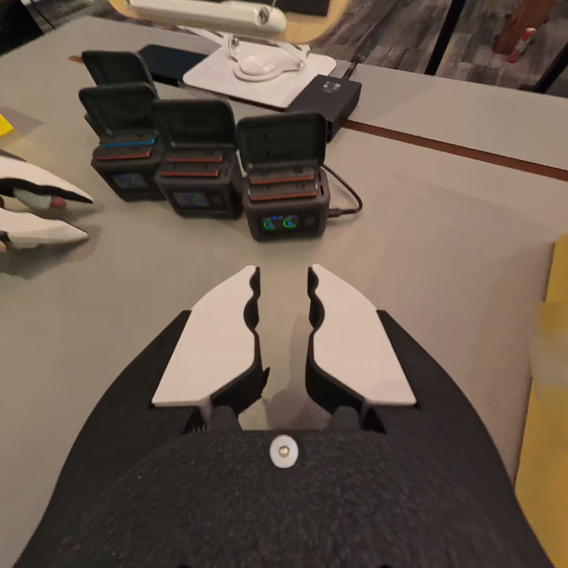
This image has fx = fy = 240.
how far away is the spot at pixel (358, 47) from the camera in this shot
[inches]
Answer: 73.5 inches
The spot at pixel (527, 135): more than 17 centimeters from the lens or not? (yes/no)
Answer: yes
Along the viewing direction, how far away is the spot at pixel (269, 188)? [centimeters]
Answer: 20.3 centimeters
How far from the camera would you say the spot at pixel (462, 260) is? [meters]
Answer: 0.224 meters
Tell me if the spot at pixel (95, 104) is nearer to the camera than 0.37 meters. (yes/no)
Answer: yes
